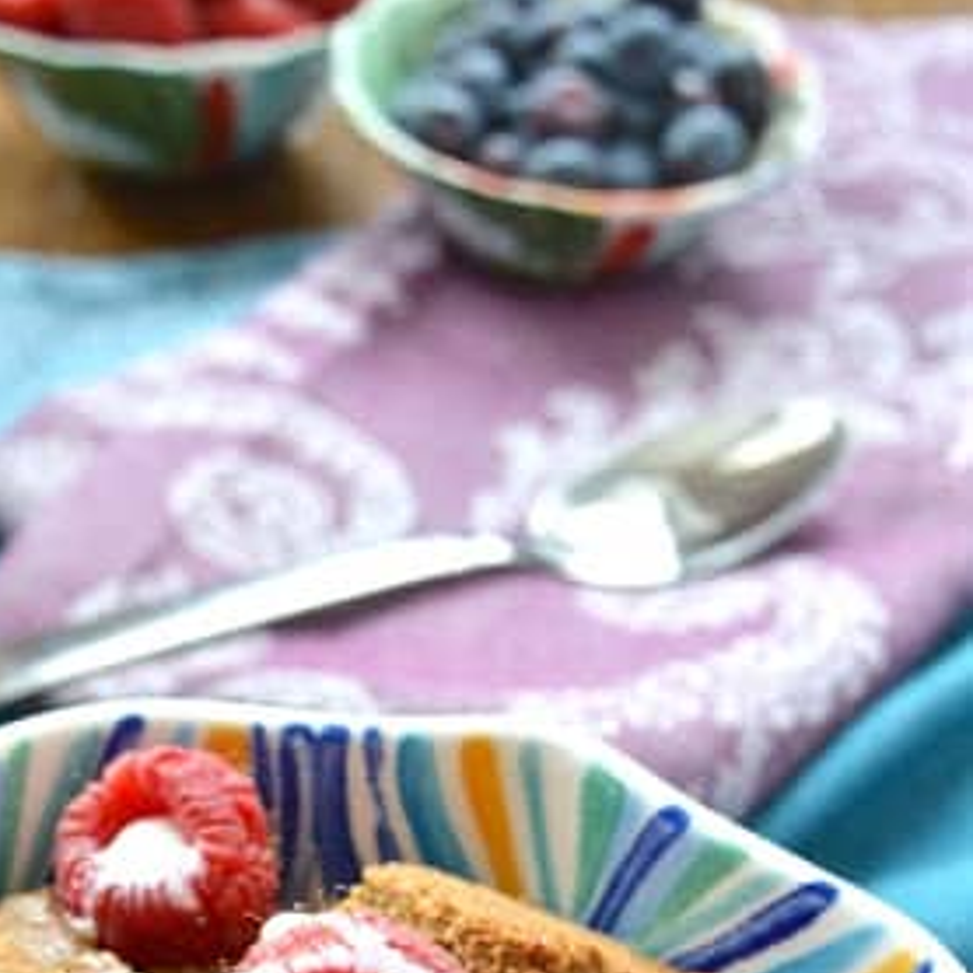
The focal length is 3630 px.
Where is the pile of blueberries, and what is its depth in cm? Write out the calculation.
Pixel: (593, 82)
Endpoints: (397, 92), (768, 82)
Span in pixels = sqrt((768 - 397)**2 + (92 - 82)**2) = 371 px
Real span ~ 5.0 cm
Depth = focal length * real span / span in pixels = 3630 * 5.0 / 371 = 48.9 cm
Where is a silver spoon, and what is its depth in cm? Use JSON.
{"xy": [561, 533], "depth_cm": 44.2}
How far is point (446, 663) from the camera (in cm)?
42.6
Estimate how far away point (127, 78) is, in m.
0.505
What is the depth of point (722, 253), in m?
0.499
